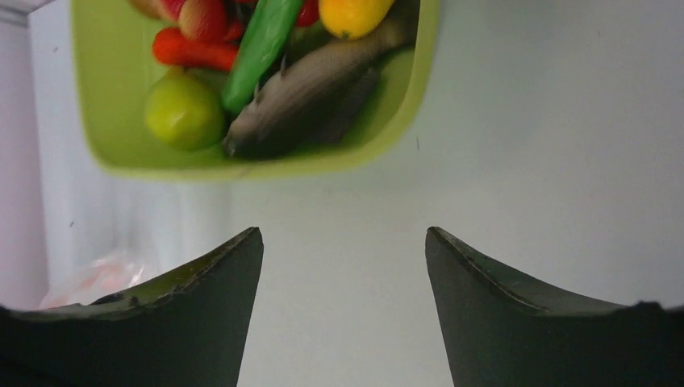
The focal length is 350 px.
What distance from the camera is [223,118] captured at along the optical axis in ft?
1.05

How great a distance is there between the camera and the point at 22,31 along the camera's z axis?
0.56 m

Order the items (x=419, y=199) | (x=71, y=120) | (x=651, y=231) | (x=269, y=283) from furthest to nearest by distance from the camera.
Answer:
(x=71, y=120)
(x=269, y=283)
(x=419, y=199)
(x=651, y=231)

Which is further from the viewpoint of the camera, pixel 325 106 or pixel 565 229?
pixel 325 106

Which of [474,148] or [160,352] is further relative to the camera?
[474,148]

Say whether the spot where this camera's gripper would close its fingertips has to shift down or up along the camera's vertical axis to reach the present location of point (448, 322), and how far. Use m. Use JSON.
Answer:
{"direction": "down", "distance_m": 0.027}

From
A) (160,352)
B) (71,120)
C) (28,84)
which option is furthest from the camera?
(28,84)

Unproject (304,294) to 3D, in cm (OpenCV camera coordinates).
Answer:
(-3.7, 9.2, 32.0)

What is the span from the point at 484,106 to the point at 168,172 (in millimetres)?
245

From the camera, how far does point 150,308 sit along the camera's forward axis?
6.6 cm

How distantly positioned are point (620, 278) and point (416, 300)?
131 millimetres

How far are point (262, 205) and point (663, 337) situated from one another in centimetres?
31.9

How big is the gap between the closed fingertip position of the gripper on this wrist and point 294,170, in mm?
83

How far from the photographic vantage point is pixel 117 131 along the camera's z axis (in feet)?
1.15

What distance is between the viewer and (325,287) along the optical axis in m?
0.31

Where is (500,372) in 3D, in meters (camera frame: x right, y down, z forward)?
(0.036, 0.041, 0.079)

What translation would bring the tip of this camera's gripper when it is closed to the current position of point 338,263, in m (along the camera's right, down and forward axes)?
(-0.005, 0.042, 0.152)

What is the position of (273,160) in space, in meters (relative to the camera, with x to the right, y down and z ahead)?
(-0.062, -0.030, 0.302)

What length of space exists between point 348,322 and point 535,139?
0.20 meters

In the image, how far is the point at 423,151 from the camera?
26.0cm

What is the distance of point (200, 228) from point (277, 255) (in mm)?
109

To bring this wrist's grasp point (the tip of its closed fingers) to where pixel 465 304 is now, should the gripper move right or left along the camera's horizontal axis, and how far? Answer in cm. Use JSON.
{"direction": "right", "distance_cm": 3.6}

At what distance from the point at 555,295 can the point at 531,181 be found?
0.17m

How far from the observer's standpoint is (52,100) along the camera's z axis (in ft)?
1.71

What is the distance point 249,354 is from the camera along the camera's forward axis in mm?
358

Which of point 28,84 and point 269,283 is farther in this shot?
point 28,84

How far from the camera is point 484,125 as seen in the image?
0.24m
